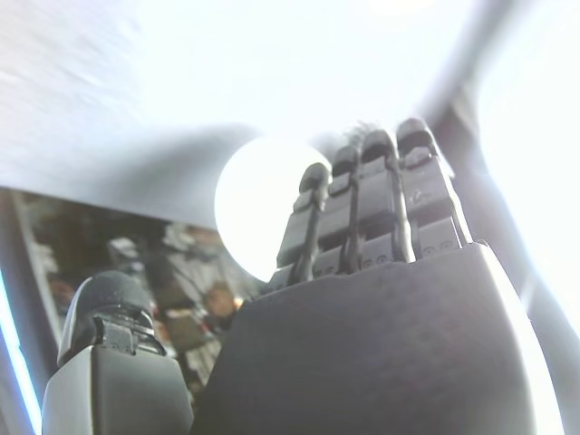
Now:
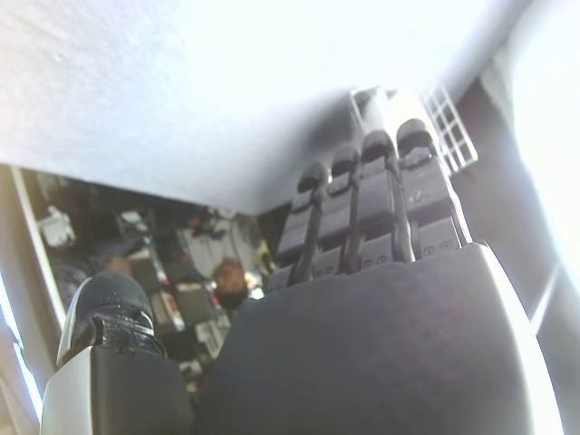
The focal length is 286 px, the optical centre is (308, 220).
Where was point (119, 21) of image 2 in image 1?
[142, 67]
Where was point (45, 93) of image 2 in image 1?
[71, 127]
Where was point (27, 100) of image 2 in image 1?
[54, 132]
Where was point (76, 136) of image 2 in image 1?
[91, 164]
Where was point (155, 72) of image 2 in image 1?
[167, 107]
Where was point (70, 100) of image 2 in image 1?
[91, 132]
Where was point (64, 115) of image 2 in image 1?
[84, 145]
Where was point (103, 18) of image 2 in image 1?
[130, 65]
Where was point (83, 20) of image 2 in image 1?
[113, 67]
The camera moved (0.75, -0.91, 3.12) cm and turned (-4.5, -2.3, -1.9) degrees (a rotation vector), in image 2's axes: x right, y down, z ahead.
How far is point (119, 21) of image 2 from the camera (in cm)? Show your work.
Match in image 1: (142, 67)
Lens distortion: too large to triangulate
Depth ≈ 17.2 cm
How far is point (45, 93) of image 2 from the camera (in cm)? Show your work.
Match in image 1: (71, 127)
Lens distortion: too large to triangulate
Depth ≈ 20.1 cm
